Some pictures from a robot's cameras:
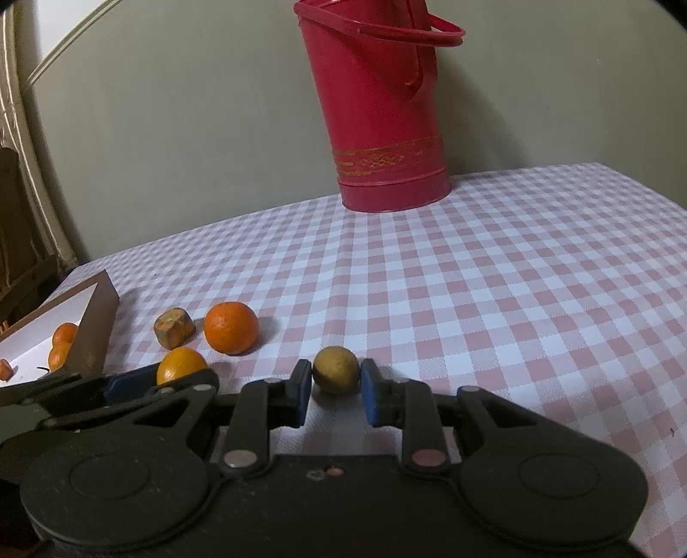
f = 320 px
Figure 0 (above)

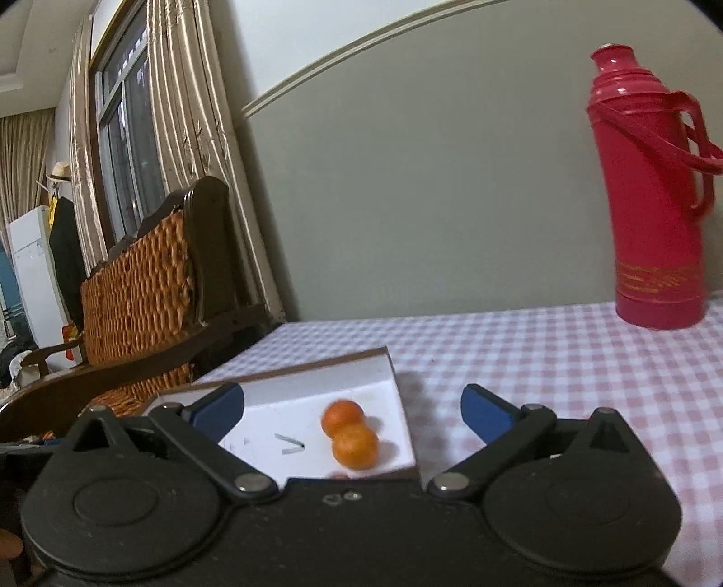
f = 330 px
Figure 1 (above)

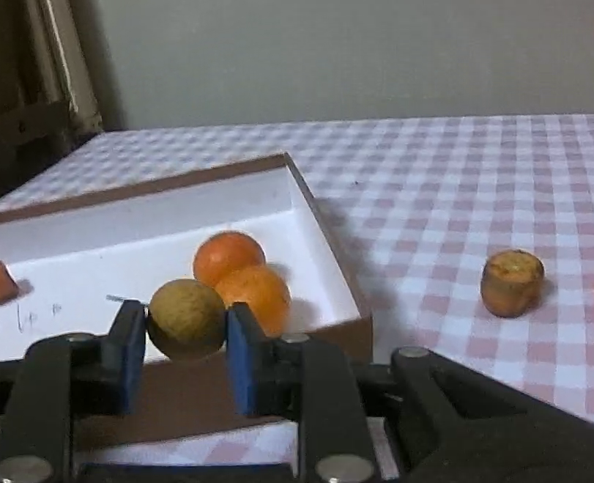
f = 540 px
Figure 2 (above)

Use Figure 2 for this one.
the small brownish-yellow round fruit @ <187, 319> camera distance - 13 cm
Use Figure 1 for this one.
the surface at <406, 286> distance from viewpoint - 64 cm
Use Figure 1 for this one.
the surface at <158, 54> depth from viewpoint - 70 cm
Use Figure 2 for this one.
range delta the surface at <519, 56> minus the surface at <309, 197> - 19 cm
